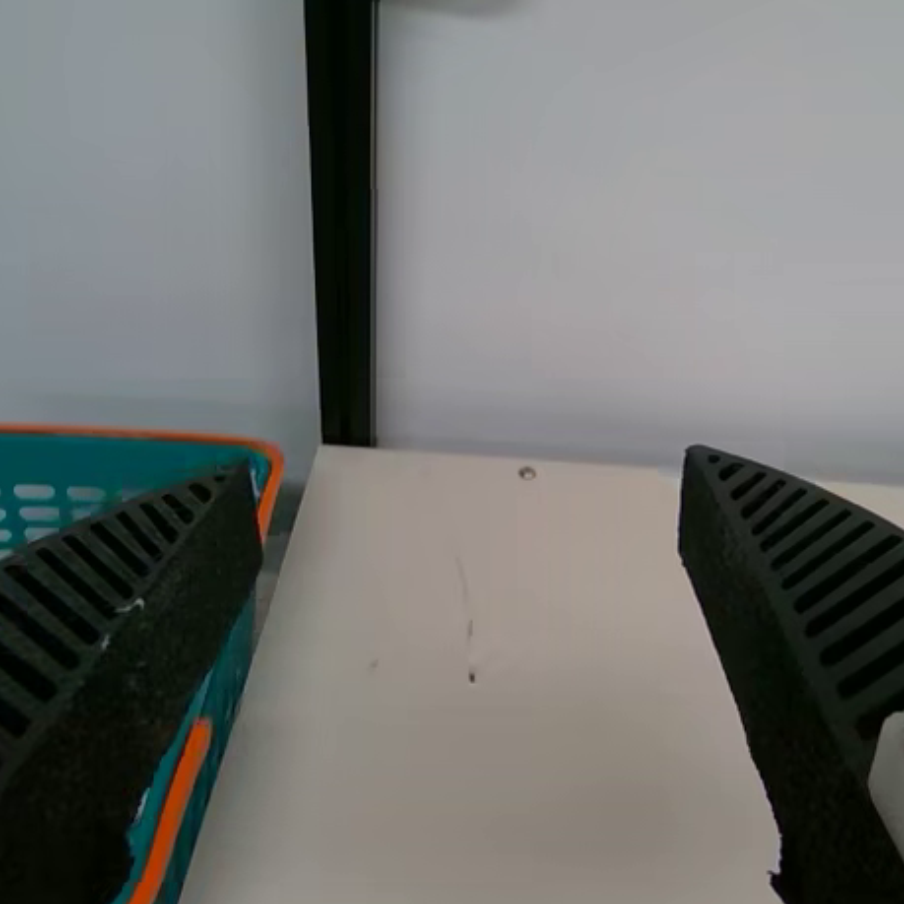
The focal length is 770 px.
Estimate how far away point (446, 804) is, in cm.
41.1
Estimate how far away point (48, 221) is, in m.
0.583
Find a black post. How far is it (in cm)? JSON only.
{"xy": [341, 30], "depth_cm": 48.9}
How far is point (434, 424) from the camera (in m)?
0.718
